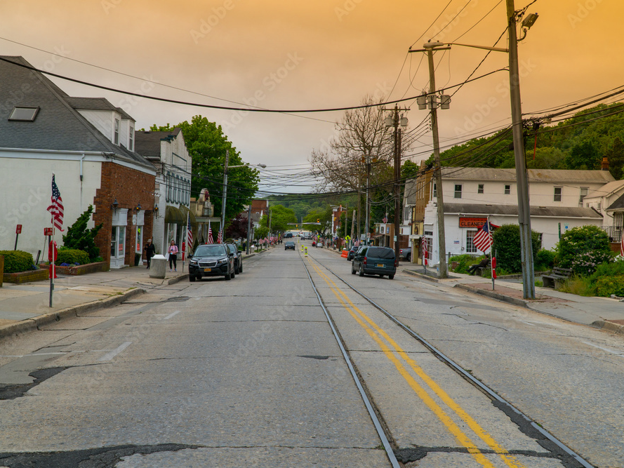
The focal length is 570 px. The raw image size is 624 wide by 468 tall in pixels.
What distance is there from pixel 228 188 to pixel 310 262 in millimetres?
14413

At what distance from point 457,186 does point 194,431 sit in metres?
46.9

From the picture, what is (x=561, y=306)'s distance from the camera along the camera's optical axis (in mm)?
18528

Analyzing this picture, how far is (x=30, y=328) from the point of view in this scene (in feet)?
37.4

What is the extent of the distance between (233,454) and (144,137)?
3958cm

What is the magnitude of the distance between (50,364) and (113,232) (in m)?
22.2

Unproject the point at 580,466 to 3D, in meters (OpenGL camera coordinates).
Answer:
(2.17, -1.88, -4.66)

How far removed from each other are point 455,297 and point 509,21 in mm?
10166

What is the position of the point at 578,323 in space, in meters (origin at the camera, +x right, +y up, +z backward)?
(7.08, -2.38, -15.25)

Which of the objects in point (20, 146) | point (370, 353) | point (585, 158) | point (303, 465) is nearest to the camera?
point (303, 465)

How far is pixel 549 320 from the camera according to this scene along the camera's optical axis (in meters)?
15.6

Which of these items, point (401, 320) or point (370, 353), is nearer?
point (370, 353)

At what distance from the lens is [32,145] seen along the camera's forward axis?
26348 mm

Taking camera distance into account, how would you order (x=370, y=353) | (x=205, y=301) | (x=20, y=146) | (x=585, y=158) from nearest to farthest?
(x=370, y=353), (x=205, y=301), (x=20, y=146), (x=585, y=158)

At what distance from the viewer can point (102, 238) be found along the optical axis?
90.0 feet

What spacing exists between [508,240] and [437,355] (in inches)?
1087

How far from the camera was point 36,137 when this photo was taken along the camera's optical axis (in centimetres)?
2669

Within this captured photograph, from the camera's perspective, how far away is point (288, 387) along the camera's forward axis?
22.3ft

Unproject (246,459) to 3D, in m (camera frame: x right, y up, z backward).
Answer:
(-0.53, -1.81, -4.56)

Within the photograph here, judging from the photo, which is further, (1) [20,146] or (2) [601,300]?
(1) [20,146]

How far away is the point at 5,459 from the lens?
451 centimetres

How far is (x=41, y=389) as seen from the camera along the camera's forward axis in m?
6.71

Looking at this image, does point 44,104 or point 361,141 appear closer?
point 44,104
